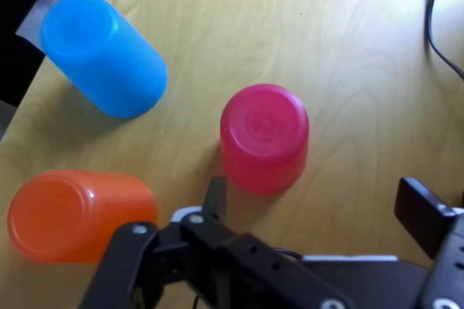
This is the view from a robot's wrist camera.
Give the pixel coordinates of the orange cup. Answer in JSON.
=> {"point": [80, 217]}
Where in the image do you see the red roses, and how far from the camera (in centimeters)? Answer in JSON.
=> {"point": null, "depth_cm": null}
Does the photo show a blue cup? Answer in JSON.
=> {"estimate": true}
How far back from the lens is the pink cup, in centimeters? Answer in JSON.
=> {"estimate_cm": 19.4}
